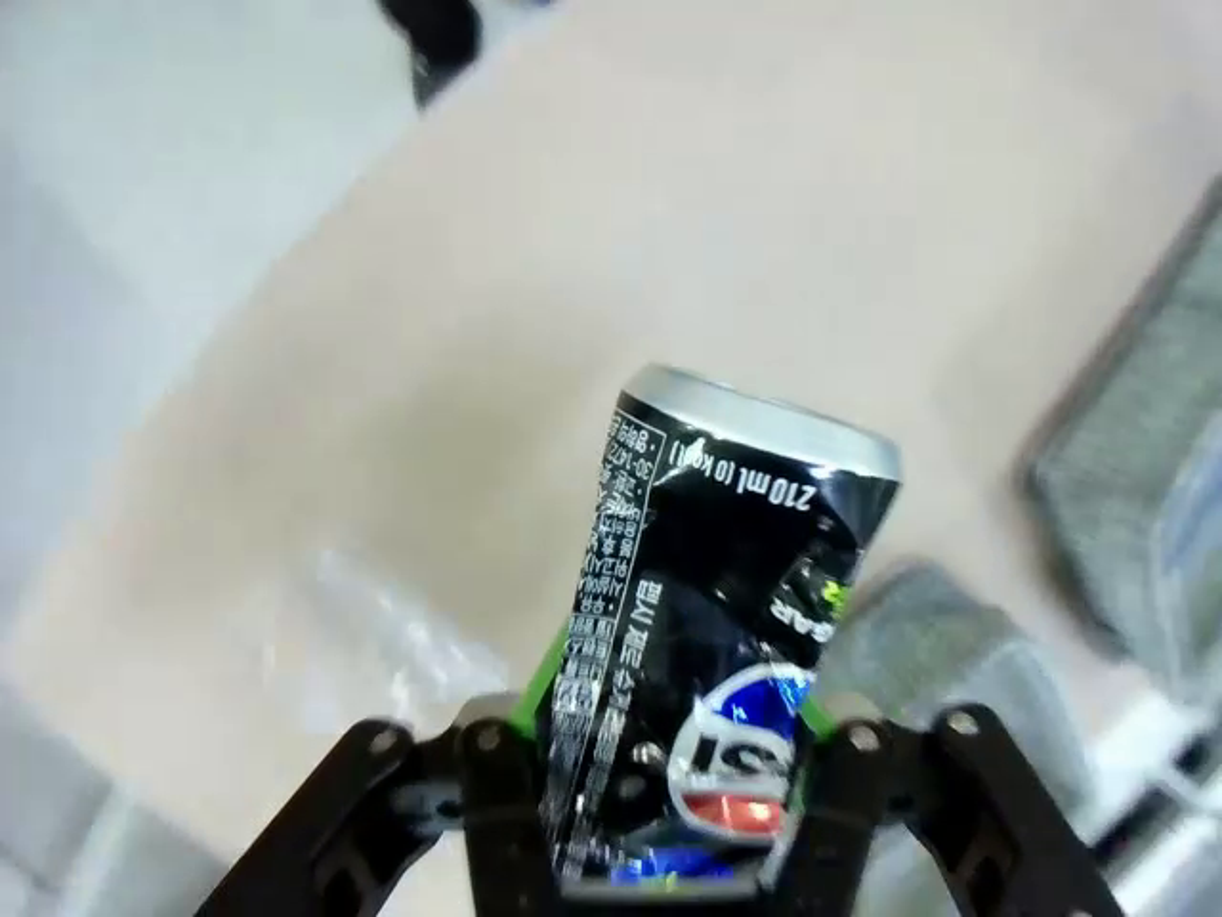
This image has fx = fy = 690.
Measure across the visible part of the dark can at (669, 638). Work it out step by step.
Real size ≈ 4.1 cm
Edge pixels: (574, 608), (810, 683)
Size in pixels = sqrt((810 - 574)^2 + (683 - 608)^2) = 248 px
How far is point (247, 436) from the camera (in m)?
0.237
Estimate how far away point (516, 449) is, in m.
0.259
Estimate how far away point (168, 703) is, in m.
0.267
